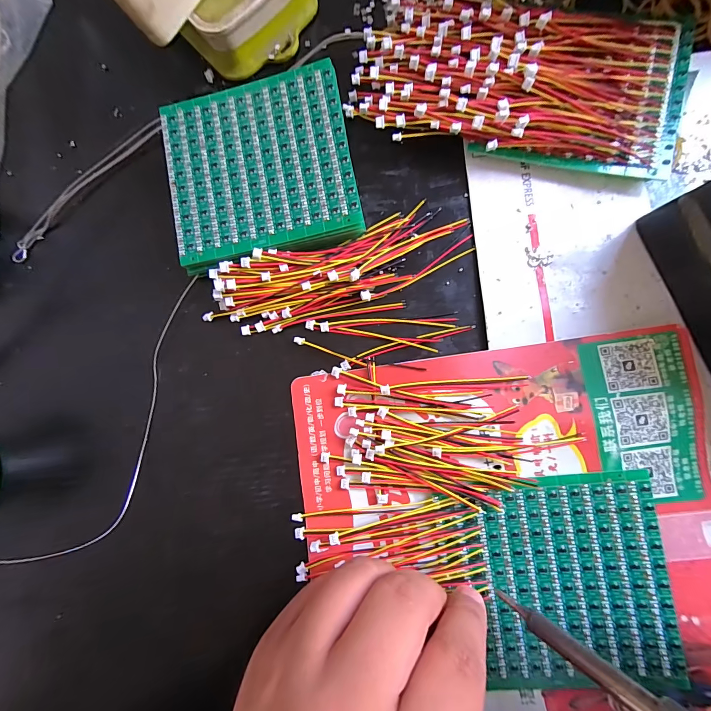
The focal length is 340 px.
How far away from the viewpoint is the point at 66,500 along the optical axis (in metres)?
0.243

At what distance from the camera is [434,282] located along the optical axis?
190mm

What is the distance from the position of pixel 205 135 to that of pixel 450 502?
235 mm

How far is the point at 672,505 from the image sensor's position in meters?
0.165

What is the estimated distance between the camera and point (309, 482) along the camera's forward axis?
18.4 centimetres

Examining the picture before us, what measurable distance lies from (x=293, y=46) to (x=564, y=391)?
0.818 ft

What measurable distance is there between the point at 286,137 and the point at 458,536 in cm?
22.4

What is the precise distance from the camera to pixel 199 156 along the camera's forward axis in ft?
0.621

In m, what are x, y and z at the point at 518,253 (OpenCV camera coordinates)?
(0.087, -0.055, 0.185)

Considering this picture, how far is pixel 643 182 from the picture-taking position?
0.180m

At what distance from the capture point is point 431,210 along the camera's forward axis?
0.192 metres

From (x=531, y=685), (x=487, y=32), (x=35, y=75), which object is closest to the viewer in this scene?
(x=531, y=685)

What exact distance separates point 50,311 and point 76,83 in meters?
0.157

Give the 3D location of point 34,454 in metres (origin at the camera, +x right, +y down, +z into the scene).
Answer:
(-0.208, 0.064, 0.223)

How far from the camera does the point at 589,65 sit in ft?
0.602

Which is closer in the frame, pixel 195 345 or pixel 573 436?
pixel 573 436

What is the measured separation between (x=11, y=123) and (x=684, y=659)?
1.501ft

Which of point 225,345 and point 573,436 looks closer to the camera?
point 573,436

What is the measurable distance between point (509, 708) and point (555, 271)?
0.213 meters

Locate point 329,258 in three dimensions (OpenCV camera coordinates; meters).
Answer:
(-0.014, -0.052, 0.186)

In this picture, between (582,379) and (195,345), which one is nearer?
(582,379)

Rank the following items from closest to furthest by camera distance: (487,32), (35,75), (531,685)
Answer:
1. (531,685)
2. (487,32)
3. (35,75)

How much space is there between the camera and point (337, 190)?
0.178 m
